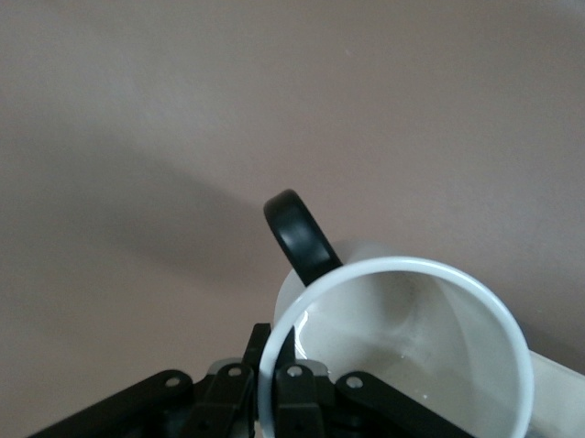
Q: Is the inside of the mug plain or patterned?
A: The inside of the mug is plain and glossy.
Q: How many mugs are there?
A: Just one
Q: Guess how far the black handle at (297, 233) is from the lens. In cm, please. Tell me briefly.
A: Looks like 13.3 cm.
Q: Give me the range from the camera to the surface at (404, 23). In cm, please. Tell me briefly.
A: Maybe 35.9 cm.
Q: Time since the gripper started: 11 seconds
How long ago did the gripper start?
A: 11 seconds ago
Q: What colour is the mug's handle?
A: The mug's handle is black.
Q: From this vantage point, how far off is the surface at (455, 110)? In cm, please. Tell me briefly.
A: 36.3 cm or so.
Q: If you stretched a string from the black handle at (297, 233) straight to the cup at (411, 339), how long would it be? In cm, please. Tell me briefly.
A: I'd say 11.2 cm.
